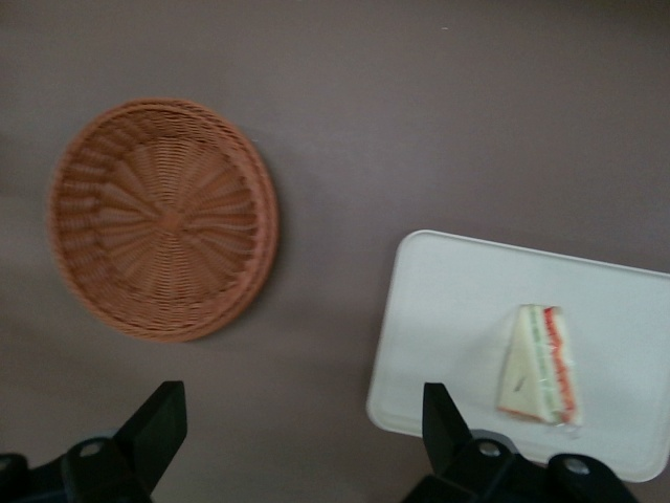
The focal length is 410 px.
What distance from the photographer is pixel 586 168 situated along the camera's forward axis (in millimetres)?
490

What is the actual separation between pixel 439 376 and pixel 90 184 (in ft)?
1.685

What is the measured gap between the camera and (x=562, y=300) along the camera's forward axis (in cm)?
50.3

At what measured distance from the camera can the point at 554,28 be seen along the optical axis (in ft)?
1.580

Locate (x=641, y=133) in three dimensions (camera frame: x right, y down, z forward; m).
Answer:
(0.362, -0.147, 0.482)

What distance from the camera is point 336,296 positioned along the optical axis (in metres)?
0.528

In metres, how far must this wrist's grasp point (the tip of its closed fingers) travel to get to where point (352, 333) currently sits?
0.371

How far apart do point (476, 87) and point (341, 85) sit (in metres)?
0.166

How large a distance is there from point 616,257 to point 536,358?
6.20 inches

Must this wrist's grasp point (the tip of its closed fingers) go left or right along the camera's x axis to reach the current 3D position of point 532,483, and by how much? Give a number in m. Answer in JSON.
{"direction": "right", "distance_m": 0.059}

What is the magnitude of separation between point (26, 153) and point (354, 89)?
0.452 metres

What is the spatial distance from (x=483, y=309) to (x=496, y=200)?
0.450ft

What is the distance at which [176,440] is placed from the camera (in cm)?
13.8

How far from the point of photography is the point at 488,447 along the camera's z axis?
0.337ft

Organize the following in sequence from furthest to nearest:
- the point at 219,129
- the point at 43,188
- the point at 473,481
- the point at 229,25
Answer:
the point at 43,188
the point at 229,25
the point at 219,129
the point at 473,481

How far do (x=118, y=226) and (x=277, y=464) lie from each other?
1.264 feet

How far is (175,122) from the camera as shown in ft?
1.613

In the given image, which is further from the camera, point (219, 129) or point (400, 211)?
point (400, 211)

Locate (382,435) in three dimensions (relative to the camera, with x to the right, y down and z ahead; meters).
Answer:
(0.059, 0.236, 0.537)

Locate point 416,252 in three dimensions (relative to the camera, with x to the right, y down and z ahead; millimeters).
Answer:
(98, -6, 512)

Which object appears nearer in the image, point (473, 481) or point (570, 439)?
point (473, 481)

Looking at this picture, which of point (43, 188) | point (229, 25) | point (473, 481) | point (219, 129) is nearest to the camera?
point (473, 481)

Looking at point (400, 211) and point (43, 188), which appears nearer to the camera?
point (400, 211)

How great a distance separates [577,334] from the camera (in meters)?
0.505

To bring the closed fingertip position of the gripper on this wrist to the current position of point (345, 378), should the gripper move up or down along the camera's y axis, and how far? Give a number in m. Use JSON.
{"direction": "down", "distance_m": 0.108}

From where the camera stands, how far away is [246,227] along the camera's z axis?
1.695ft

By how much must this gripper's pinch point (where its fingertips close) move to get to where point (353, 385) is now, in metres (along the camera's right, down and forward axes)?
(0.032, 0.116, 0.372)
